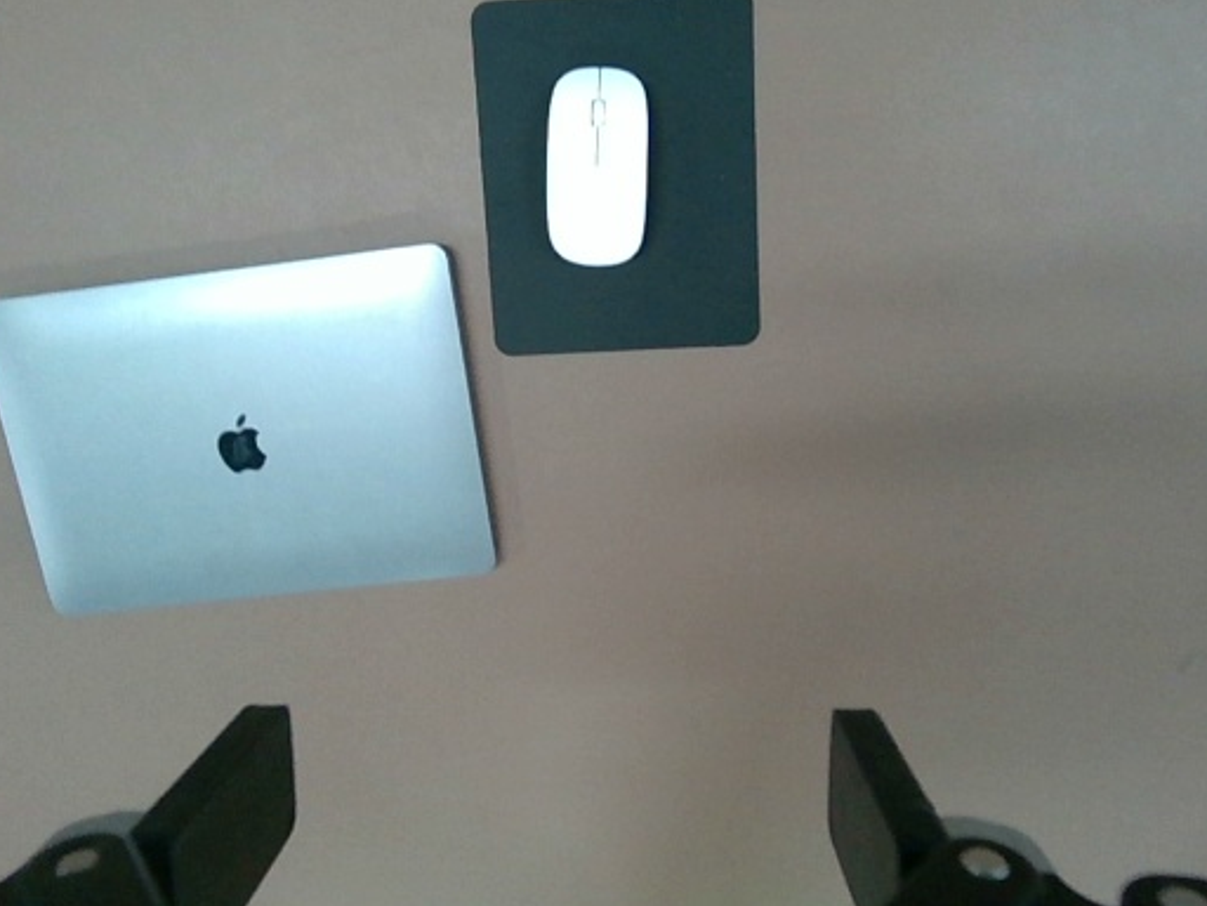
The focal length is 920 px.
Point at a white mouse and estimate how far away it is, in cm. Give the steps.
Pixel: (597, 112)
Edge pixels: (597, 67), (597, 265)
Span in pixels = 265 - 67 = 198 px
Physical span ~ 11.2 cm
Distance from the camera = focal length * physical span / span in pixels = 920 * 11.2 / 198 = 52.0 cm
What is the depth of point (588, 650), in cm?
61.0
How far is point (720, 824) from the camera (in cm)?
63.5
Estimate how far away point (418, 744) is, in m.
0.627
